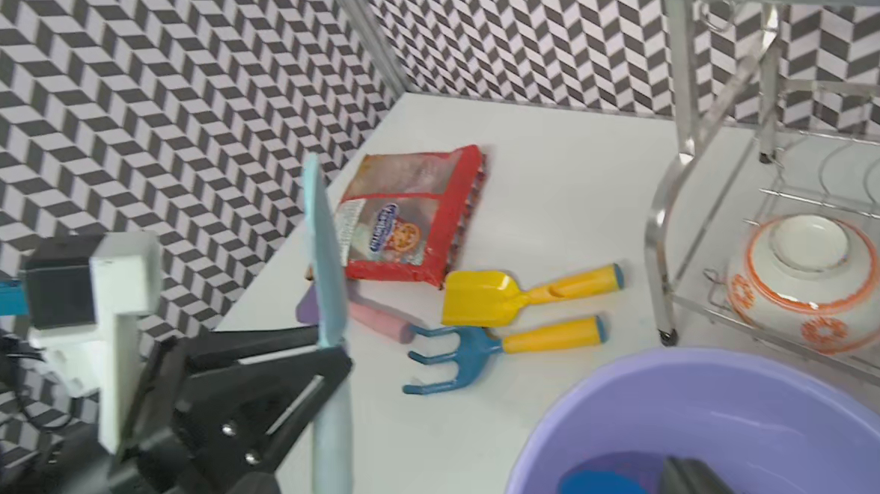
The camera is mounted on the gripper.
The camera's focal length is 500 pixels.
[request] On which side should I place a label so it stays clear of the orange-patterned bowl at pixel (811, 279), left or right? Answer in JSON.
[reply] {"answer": "left"}
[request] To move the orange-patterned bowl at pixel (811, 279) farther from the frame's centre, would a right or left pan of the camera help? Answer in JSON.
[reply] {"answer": "left"}
